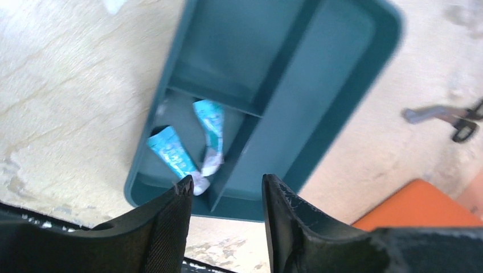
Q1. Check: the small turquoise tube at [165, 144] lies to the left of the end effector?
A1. Yes.

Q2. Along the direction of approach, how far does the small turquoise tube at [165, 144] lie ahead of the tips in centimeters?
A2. 4.7

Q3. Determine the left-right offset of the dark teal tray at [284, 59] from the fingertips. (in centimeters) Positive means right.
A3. 3.7

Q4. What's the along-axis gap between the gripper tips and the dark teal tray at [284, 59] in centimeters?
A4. 8.2

